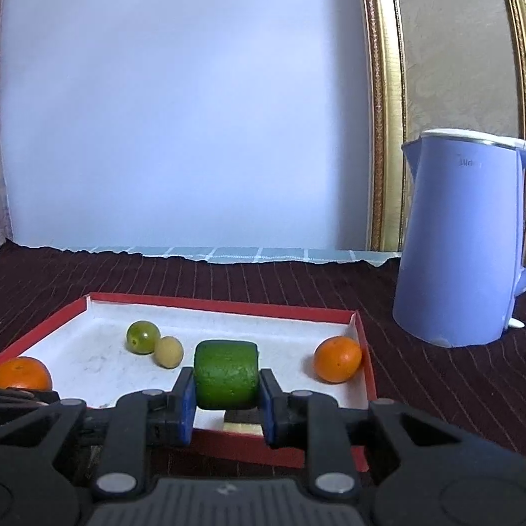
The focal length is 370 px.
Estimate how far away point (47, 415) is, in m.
0.079
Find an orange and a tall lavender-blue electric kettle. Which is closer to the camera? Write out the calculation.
Orange: at (337, 359), depth ≈ 29.6 cm
Tall lavender-blue electric kettle: at (462, 276), depth ≈ 33.0 cm
Comparison: 29.6 < 33.0
Closer: orange
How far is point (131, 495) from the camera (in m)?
0.055
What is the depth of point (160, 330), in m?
0.410
